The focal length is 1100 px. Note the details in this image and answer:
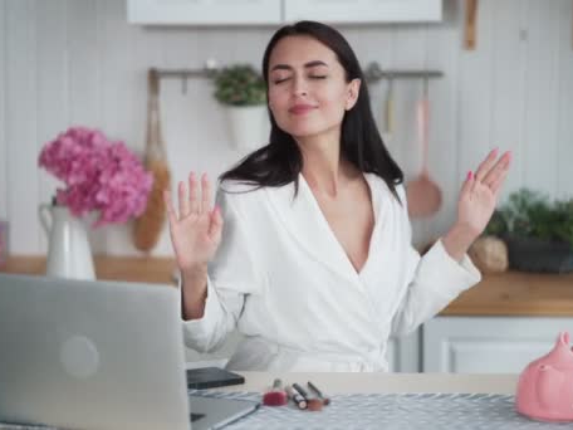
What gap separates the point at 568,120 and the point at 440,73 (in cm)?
42

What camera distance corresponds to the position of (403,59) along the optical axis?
3425 mm

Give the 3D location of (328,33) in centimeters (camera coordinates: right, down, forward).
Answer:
(8, -36, 219)

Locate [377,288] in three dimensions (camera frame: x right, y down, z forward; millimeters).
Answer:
(181, 146, 2195)

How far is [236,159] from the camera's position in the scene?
3.51 m

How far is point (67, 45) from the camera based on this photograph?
347 centimetres

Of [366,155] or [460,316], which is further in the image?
[460,316]

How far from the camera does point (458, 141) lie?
3.46 m

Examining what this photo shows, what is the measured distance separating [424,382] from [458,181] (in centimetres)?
162

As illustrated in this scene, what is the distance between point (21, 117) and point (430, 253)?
1752 mm

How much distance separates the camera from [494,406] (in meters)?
1.80

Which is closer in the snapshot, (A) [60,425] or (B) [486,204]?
(A) [60,425]

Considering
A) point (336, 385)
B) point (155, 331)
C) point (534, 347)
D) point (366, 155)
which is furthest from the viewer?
point (534, 347)

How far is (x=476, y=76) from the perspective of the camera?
11.2 feet

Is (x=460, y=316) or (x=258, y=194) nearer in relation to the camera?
(x=258, y=194)

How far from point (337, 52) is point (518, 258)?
133cm

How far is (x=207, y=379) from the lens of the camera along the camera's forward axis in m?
1.91

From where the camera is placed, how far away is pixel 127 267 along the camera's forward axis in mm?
3392

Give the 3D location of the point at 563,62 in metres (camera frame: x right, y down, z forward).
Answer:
(0.85, -0.47, 3.40)

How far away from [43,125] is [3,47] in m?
0.27

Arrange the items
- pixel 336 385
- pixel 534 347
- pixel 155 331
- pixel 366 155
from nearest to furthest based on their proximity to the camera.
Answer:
pixel 155 331 → pixel 336 385 → pixel 366 155 → pixel 534 347

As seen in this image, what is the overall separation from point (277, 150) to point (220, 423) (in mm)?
732

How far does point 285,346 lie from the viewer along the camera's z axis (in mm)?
2160
